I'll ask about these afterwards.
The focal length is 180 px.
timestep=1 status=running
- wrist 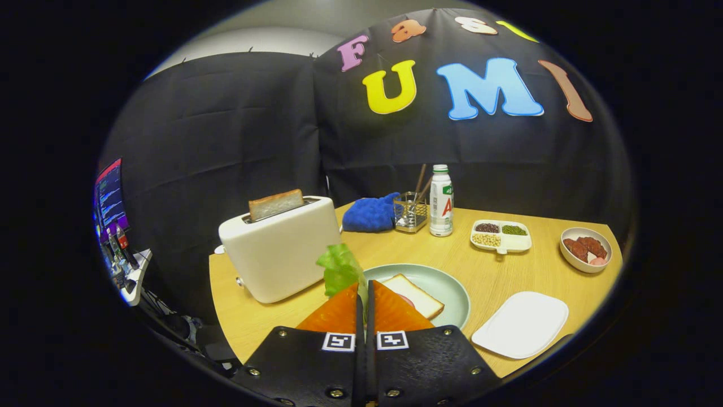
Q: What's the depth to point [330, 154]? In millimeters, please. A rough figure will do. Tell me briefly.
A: Around 1029 mm.
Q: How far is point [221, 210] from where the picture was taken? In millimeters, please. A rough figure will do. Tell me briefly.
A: Approximately 766 mm.
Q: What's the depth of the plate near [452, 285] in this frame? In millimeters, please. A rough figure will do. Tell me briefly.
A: Roughly 253 mm from the viewpoint.
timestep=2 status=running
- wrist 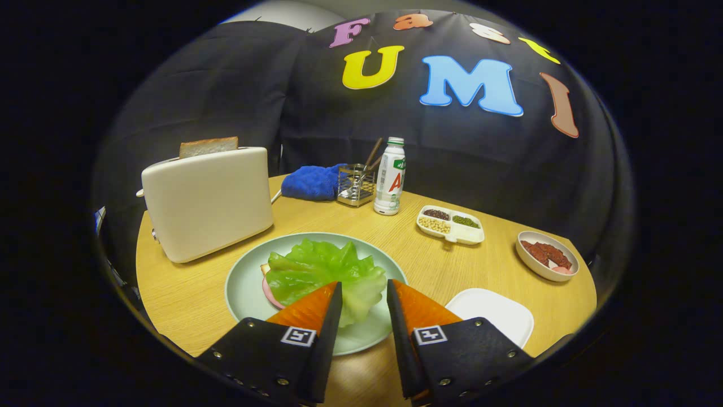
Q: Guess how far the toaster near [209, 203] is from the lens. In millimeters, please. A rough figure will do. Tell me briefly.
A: Approximately 189 mm.
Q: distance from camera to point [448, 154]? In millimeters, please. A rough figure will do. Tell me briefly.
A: Somewhere near 531 mm.
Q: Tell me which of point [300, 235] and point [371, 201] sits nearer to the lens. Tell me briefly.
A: Pretty sure it's point [300, 235].
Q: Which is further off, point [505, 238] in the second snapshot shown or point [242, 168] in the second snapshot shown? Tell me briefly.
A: It would be point [505, 238] in the second snapshot shown.
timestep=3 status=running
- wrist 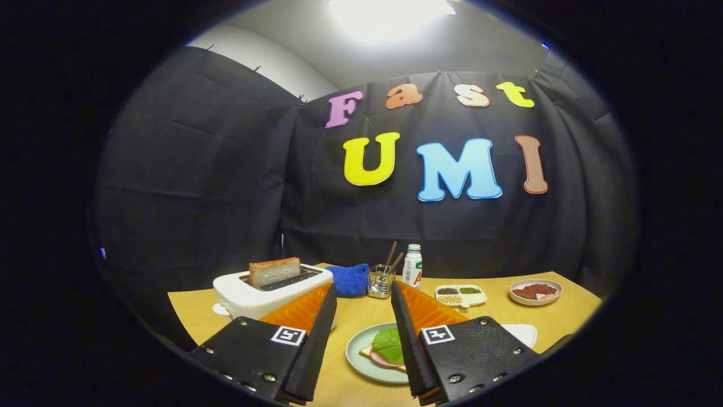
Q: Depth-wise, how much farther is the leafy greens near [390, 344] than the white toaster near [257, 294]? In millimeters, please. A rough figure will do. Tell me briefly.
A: It's 53 mm deeper.
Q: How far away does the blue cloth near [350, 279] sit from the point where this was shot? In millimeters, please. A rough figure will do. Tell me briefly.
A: 545 mm.
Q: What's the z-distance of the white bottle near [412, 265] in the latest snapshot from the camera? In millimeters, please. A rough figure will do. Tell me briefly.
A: Roughly 486 mm.
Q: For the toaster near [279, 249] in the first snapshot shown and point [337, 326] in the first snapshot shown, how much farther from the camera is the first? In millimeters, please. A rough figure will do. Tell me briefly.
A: Approximately 182 mm.
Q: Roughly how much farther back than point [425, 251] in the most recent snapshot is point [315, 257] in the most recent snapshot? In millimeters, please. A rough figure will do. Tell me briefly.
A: Point [315, 257] in the most recent snapshot is 233 mm farther back.
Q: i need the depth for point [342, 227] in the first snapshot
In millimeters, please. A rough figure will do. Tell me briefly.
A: About 583 mm from the camera.
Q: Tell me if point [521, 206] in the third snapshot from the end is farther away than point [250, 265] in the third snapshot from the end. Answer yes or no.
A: yes
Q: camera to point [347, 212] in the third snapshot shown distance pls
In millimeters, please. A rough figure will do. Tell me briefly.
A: About 873 mm.
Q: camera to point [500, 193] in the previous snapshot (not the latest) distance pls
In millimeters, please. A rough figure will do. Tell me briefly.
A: Looks like 478 mm.
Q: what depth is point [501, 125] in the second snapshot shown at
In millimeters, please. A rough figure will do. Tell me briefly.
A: Depth: 393 mm.
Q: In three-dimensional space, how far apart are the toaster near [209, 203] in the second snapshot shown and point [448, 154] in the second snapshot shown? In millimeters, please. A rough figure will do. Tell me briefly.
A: Looks like 623 mm.
